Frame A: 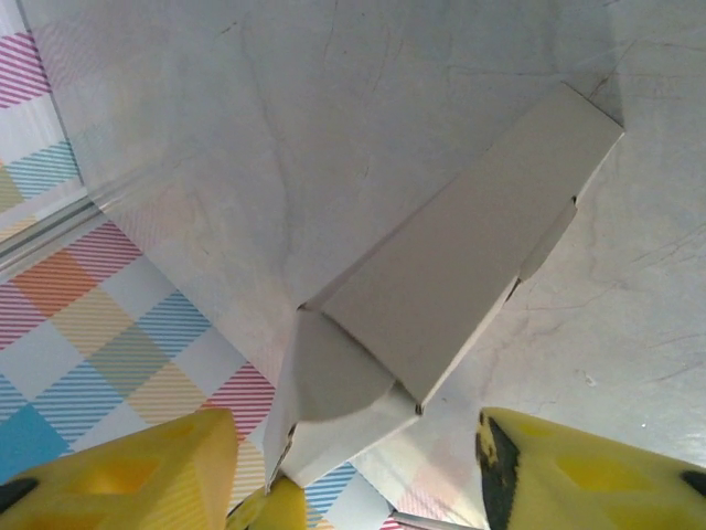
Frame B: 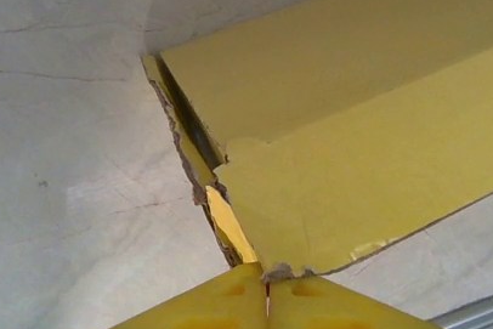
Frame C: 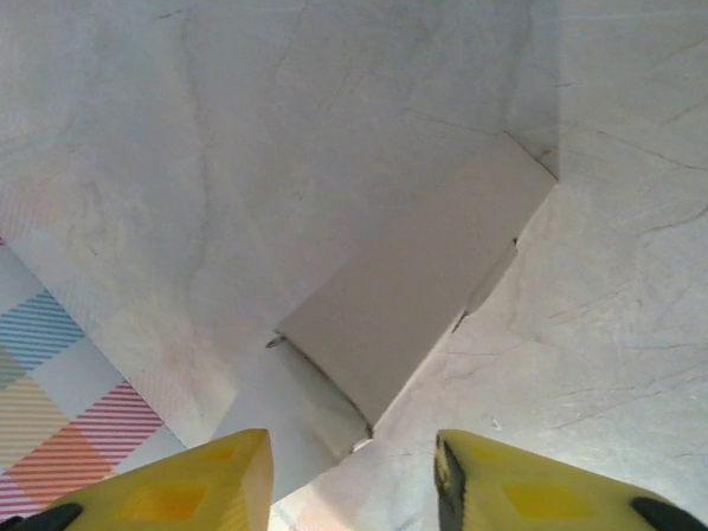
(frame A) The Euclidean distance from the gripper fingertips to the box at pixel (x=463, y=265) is two inches.
